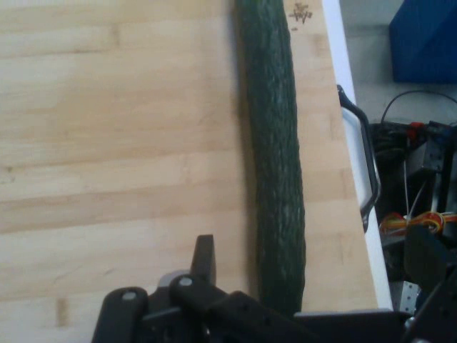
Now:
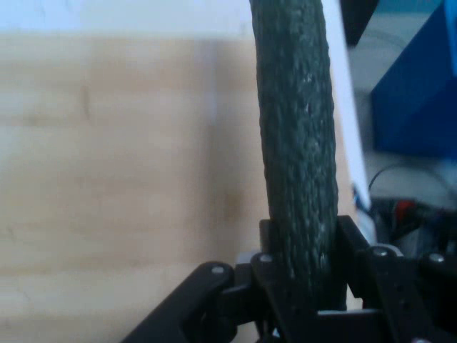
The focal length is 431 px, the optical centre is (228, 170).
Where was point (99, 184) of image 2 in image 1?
[133, 97]
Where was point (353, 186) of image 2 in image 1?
[338, 87]
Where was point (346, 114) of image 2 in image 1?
[333, 28]
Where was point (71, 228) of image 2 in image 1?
[115, 131]
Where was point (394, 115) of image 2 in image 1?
[410, 44]
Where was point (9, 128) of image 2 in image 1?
[61, 60]
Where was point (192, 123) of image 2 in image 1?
[202, 45]
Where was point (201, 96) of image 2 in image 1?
[207, 22]
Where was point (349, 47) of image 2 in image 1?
out of view
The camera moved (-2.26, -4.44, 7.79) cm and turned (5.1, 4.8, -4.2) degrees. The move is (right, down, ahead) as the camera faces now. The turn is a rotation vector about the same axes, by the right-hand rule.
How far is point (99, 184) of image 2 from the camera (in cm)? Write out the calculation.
Match in image 1: (133, 97)
Lens distortion: small
With the camera's turn undone = (133, 97) rotated by (-5.1, -4.8, 4.2) degrees = (100, 127)
Parallax in y = 127 - 184 = -57 px
Pixels from centre = 127 - 170 = -43 px
Depth = (focal length * move down - pixels from centre * move ahead) / parallax = (431 * (-4.44) - (-43) * 7.79) / (-57) = (-1913.64 - (-334.97)) / (-57) = -1578.67 / (-57) = 27.7 cm
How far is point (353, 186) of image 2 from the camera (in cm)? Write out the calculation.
Match in image 1: (338, 87)
Lens distortion: small
With the camera's turn undone = (338, 87) rotated by (-5.1, -4.8, 4.2) degrees = (303, 134)
Parallax in y = 134 - 186 = -52 px
Pixels from centre = 134 - 170 = -36 px
Depth = (focal length * move down - pixels from centre * move ahead) / parallax = (431 * (-4.44) - (-36) * 7.79) / (-52) = (-1913.64 - (-280.44)) / (-52) = -1633.2 / (-52) = 31.4 cm
